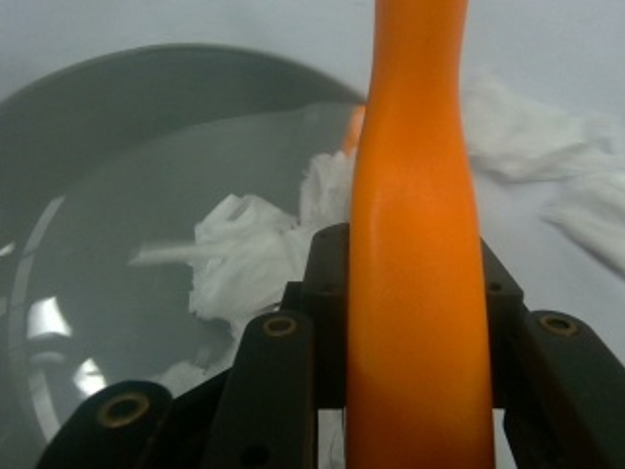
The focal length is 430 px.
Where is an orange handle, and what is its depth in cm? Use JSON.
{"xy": [420, 425], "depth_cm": 6.6}
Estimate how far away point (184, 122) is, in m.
0.19
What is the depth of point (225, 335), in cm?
15.1
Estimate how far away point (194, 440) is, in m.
0.06
